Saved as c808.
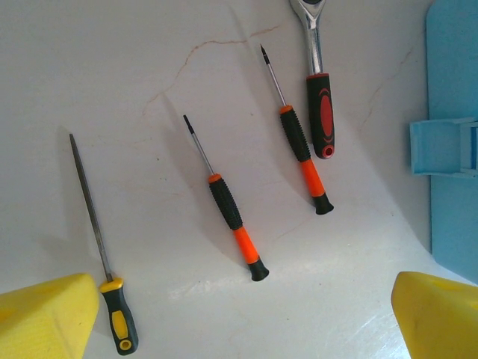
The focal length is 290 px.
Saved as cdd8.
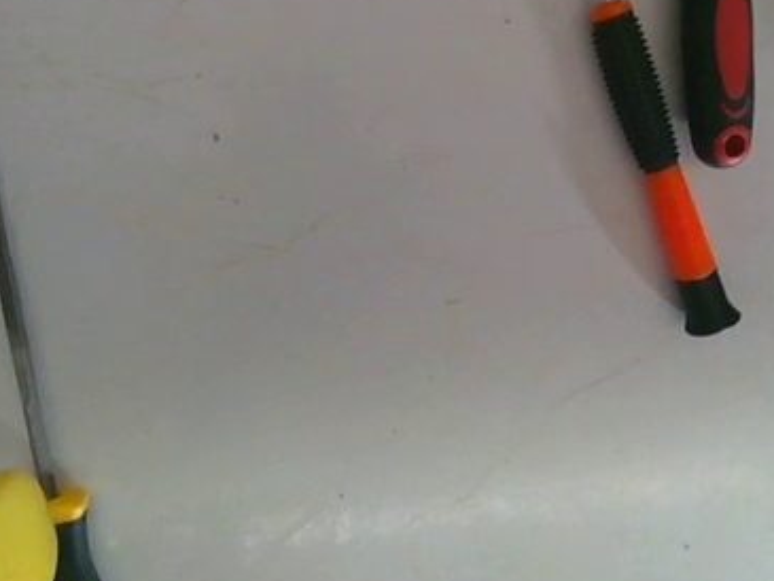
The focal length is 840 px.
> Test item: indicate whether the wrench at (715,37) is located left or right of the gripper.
right
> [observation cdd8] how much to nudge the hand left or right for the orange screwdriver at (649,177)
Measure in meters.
right 0.050 metres
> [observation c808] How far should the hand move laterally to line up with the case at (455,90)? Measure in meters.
right 0.170 metres
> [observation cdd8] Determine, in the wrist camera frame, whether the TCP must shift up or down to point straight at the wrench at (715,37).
up
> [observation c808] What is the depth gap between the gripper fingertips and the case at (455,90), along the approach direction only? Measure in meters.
0.172 metres
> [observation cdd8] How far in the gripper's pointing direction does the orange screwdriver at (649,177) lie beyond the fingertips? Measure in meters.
0.138 metres
